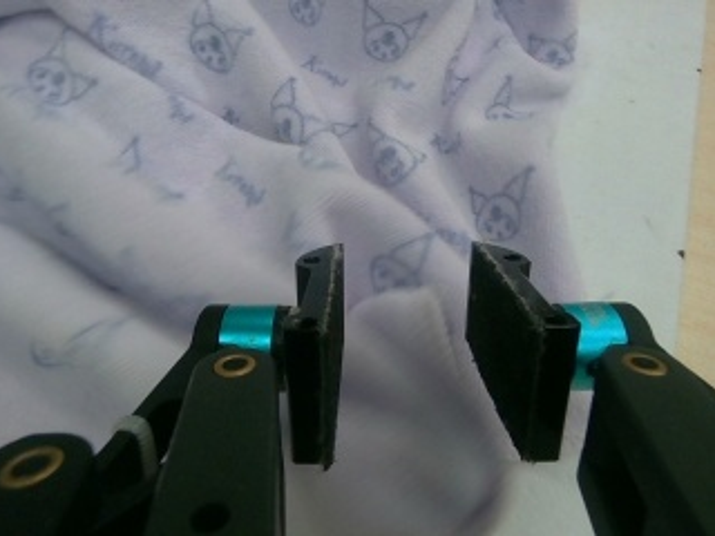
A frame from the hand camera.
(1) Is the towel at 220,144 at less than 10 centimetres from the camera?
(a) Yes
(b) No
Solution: (b)
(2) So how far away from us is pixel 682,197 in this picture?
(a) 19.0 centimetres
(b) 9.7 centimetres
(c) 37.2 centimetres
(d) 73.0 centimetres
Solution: (a)
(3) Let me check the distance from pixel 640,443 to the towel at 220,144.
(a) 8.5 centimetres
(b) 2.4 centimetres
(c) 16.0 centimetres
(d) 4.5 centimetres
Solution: (c)
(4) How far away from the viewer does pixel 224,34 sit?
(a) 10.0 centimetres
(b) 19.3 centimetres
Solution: (b)
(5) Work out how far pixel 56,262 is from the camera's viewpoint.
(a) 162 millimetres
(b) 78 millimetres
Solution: (a)
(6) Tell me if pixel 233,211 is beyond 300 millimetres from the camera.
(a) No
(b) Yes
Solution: (a)
